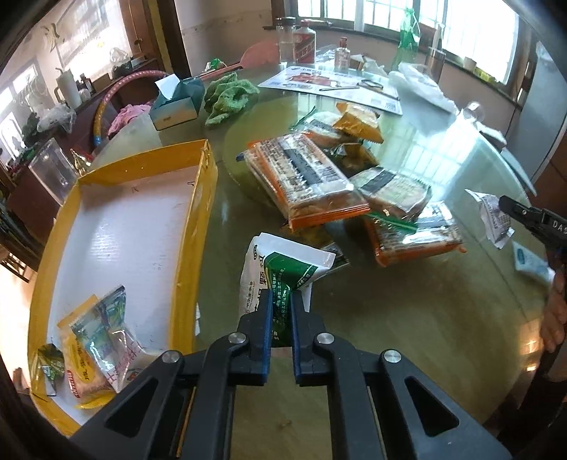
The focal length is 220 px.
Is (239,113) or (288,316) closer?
(288,316)

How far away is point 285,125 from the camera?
0.293m

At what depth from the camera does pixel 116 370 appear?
10.3 cm

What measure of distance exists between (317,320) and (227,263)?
0.389 ft

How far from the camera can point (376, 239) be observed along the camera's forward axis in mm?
168

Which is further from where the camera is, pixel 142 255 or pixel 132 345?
pixel 142 255

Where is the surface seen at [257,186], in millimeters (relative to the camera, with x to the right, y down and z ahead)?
(-25, -58, 234)

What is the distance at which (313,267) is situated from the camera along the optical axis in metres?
0.111

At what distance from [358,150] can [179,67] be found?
1659 mm

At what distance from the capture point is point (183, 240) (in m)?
0.136

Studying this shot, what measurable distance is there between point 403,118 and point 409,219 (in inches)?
11.74

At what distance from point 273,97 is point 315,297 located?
0.369 metres

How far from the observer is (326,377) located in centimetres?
6.3

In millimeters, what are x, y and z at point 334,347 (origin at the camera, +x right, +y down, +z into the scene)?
(19, 39, 71)

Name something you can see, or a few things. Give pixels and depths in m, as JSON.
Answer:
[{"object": "turntable", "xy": [241, 132], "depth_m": 0.290}, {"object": "yellow tray", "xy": [198, 226], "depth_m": 0.161}, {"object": "round-biscuit pack", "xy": [393, 191], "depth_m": 0.172}, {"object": "long orange-edged cracker pack", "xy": [308, 180], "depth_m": 0.164}, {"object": "green-and-white sachet", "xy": [279, 268], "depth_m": 0.110}, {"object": "orange crinkled bag", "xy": [358, 122], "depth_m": 0.227}]

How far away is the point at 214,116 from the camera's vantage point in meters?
0.306

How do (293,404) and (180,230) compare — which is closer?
(293,404)

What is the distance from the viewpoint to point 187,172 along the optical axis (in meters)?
0.220
